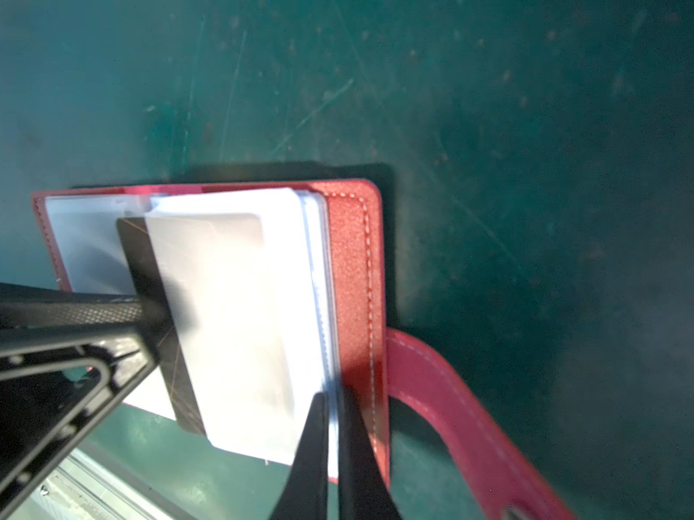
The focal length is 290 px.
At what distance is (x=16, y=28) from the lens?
4.09 inches

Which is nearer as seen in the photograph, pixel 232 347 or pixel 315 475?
pixel 315 475

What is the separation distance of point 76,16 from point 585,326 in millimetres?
179

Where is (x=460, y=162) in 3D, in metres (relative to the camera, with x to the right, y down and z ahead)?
(0.026, -0.021, 0.070)

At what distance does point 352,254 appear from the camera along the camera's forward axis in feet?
0.261

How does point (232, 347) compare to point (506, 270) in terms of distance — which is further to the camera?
point (232, 347)

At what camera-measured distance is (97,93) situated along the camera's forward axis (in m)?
0.099

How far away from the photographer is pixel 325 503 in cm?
7.1

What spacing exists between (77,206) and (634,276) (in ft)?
0.574

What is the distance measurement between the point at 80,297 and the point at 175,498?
148 millimetres

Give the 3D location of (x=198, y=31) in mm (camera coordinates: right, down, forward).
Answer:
(-44, -63, 80)

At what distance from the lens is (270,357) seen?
0.311ft

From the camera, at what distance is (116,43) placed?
9.0 cm

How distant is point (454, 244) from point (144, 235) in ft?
0.332

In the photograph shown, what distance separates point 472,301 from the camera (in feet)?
0.257

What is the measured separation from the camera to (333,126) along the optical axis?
7.6cm

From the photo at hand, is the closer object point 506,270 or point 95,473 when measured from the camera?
point 506,270
